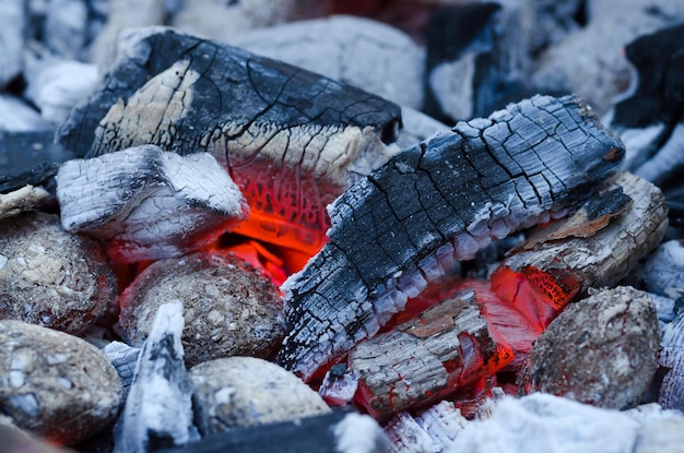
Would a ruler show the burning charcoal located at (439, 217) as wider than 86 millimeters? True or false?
False.

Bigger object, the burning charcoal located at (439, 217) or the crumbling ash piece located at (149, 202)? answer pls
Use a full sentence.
Of the two objects, the burning charcoal located at (439, 217) and the crumbling ash piece located at (149, 202), the larger is the burning charcoal.

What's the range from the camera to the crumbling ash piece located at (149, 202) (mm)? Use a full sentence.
Measured from the camera, the crumbling ash piece located at (149, 202) is 338 millimeters away.

